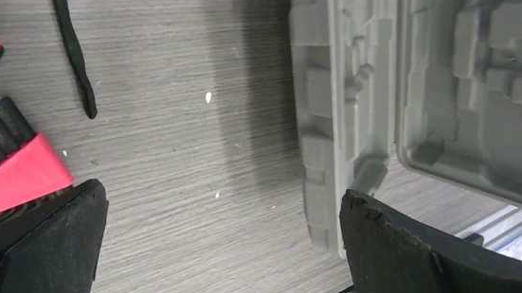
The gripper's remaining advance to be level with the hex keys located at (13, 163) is 2.6 cm.
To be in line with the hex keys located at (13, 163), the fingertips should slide 9.1 cm to the left.
